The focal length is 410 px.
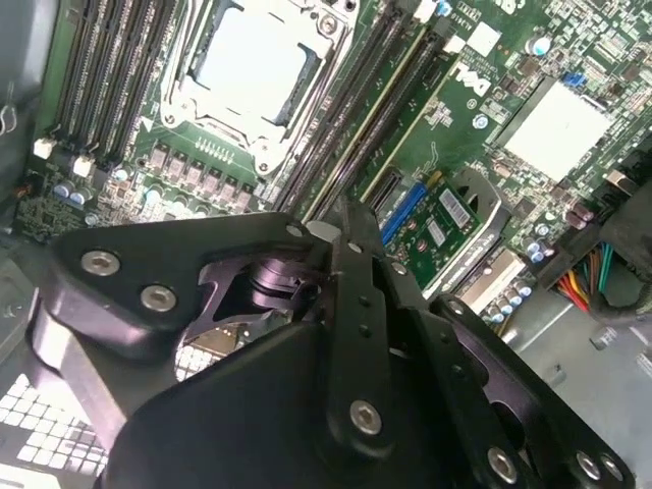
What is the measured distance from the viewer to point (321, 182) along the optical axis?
239 mm

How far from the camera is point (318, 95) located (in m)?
0.21

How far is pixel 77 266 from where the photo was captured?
0.229ft

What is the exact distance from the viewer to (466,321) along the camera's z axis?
12.0 cm

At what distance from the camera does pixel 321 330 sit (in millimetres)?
90

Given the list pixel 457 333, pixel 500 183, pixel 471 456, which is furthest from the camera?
pixel 500 183

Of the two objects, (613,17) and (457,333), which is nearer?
(457,333)

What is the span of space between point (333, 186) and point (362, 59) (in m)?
0.07

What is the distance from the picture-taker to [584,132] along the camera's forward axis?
0.717 feet

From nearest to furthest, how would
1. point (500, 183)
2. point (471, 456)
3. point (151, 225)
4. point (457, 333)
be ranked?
point (471, 456) < point (151, 225) < point (457, 333) < point (500, 183)

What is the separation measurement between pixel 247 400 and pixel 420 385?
0.04 meters

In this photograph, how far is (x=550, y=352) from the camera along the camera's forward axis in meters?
0.26

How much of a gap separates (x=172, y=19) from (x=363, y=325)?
0.18 meters

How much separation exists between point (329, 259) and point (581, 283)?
0.660 ft

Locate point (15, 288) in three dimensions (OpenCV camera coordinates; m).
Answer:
(-0.156, 0.024, 0.202)

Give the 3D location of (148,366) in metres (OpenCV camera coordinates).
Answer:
(-0.031, 0.022, 0.070)

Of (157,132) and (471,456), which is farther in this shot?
(157,132)

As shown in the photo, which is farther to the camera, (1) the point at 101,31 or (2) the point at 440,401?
(1) the point at 101,31

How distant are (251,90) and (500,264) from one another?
190mm

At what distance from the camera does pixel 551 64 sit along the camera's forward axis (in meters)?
0.21

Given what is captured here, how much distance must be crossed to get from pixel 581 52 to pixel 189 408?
24.6cm

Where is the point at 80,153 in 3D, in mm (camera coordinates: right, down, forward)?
(-130, -47, 214)

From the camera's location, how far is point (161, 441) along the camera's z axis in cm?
5.4
